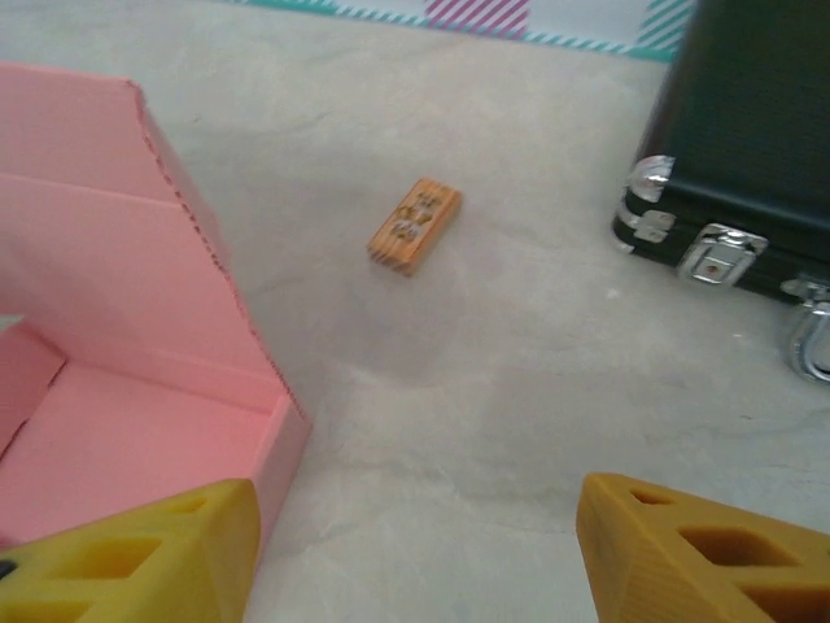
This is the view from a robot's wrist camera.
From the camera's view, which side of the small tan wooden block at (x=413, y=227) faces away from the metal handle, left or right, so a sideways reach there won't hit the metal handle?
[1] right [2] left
[2]
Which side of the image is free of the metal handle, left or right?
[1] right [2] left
[2]
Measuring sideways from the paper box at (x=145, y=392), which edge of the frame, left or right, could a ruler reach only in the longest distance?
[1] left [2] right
[2]
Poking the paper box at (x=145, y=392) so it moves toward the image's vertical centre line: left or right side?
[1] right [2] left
[2]
